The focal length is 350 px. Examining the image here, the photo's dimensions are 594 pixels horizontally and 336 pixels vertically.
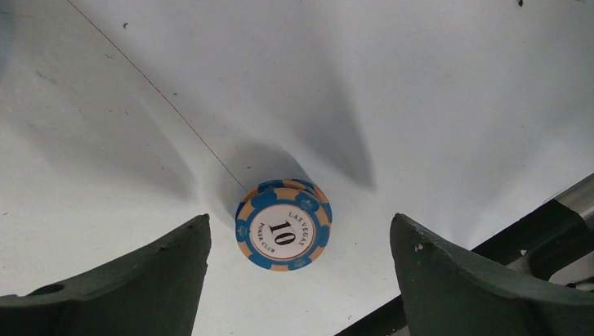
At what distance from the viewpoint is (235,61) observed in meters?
0.139

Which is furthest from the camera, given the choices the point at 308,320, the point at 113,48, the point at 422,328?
the point at 308,320

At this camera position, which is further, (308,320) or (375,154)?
(308,320)

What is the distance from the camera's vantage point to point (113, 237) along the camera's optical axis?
166 millimetres

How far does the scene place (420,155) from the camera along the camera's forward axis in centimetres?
15.5

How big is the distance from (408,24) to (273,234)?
99 mm

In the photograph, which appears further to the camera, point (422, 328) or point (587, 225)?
point (587, 225)

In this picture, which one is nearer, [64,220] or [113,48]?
[113,48]

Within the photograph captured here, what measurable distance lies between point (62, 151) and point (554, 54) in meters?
0.208

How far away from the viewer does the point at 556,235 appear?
0.170 meters

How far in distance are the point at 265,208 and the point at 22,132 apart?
0.346 feet

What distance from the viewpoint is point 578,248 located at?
16.9 cm

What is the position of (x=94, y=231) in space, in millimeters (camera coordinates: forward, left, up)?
(165, 95, -30)

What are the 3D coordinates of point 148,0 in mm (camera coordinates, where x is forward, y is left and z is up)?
(130, 54, 61)

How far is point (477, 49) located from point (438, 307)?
0.102m

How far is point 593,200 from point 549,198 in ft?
0.069

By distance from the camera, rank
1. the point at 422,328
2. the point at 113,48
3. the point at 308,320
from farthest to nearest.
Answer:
1. the point at 308,320
2. the point at 113,48
3. the point at 422,328

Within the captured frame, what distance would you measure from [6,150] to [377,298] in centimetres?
18.6

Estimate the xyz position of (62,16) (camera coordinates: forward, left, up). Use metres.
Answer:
(0.131, 0.086, 0.056)

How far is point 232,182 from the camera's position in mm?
157

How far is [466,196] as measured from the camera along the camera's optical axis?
164 millimetres

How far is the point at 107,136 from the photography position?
0.486ft

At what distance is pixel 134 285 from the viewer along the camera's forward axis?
0.082m
